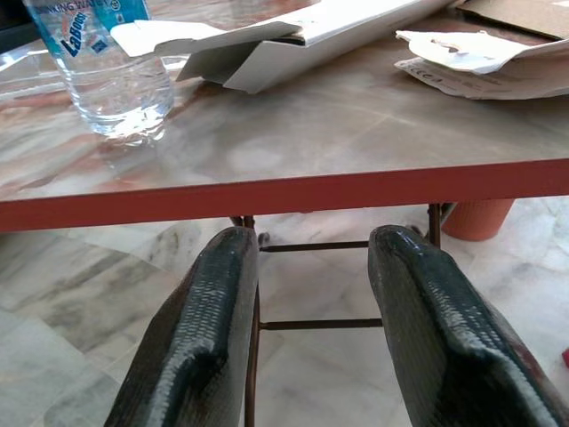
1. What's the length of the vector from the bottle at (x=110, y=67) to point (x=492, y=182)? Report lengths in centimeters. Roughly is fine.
Close to 19 centimeters.
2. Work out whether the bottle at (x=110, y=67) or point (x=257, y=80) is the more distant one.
Point (x=257, y=80) is more distant.
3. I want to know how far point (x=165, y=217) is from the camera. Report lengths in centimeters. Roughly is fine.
Depth: 17 centimeters.
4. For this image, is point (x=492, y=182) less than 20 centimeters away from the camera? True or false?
True.
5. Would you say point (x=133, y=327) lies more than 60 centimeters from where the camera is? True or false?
True.
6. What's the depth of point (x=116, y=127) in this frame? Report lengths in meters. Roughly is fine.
It's 0.20 meters away.
